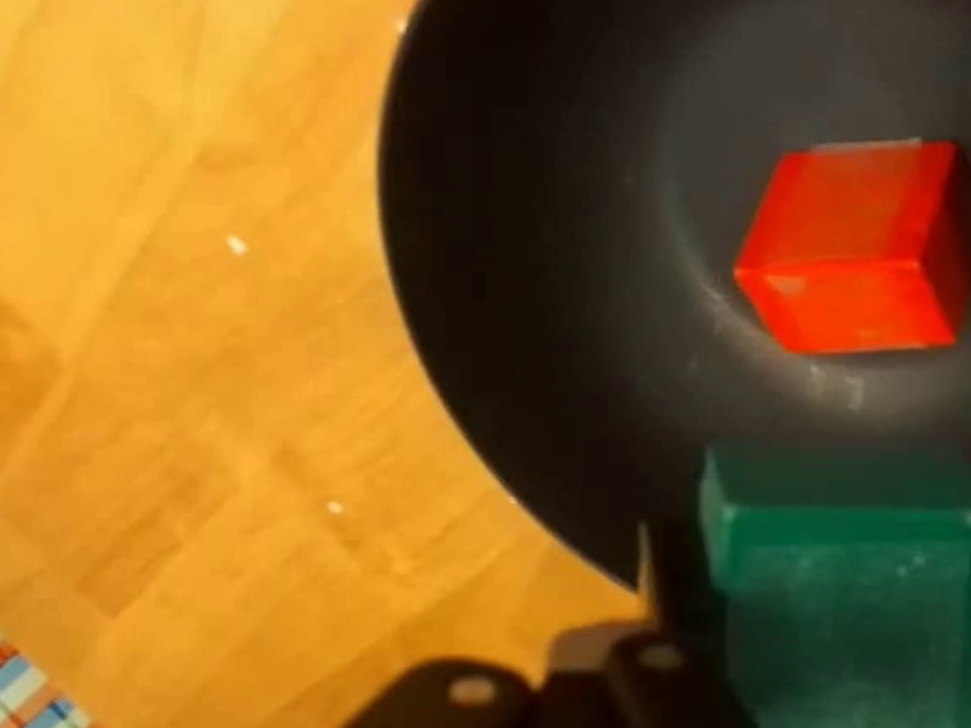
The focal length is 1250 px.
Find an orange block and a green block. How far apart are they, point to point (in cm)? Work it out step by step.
Orange block: at (856, 247), depth ≈ 25.3 cm
Green block: at (864, 642), depth ≈ 14.5 cm
Difference in the image plane ≈ 7.1 cm
Depth difference = 25.3 - 14.5 = 10.8 cm
Total distance = √(difference in the image plane² + depth difference²) = √(7.1² + 10.8²) = 12.9 cm
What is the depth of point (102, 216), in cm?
41.1
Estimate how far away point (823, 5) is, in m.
0.262
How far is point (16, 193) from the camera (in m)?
0.426
